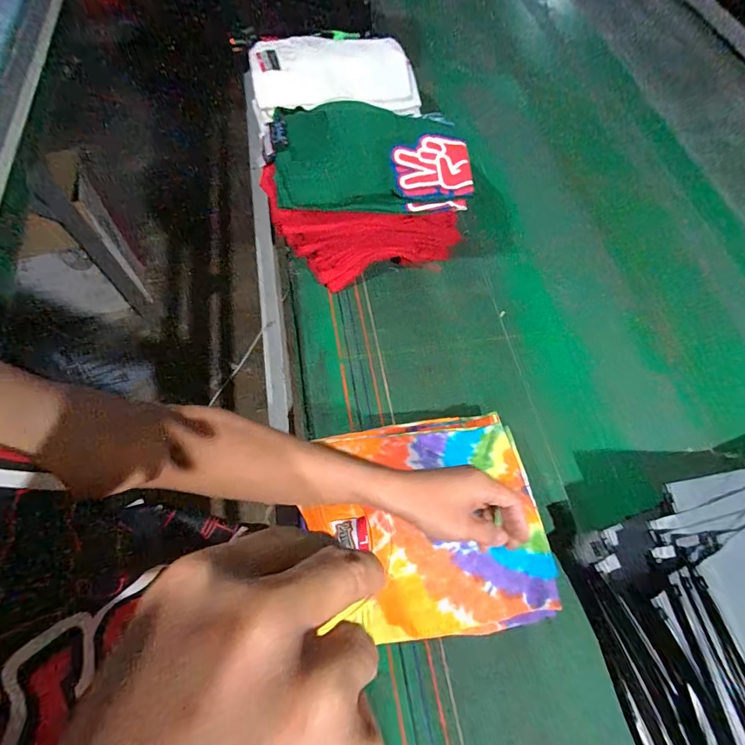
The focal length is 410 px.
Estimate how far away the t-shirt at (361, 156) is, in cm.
62.6
